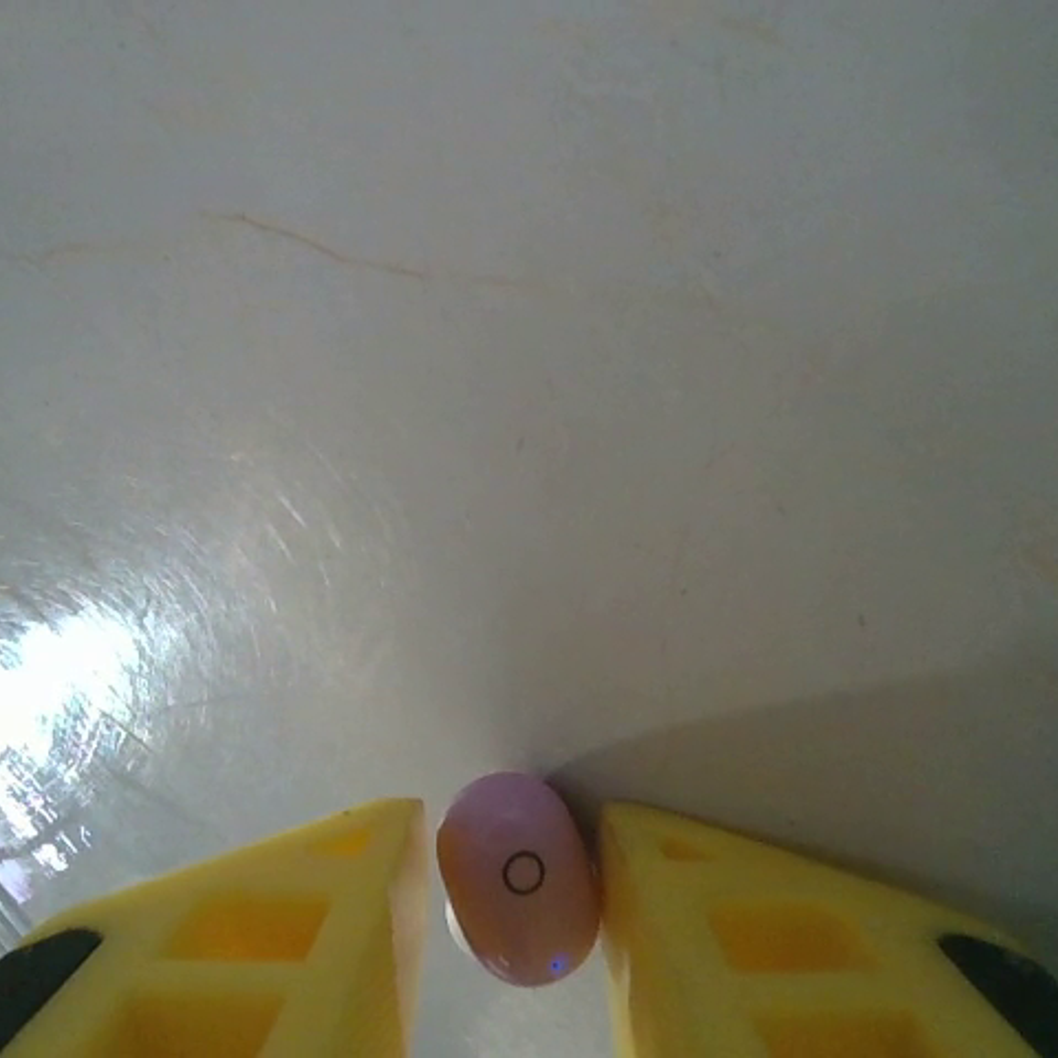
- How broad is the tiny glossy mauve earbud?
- 1.5 cm
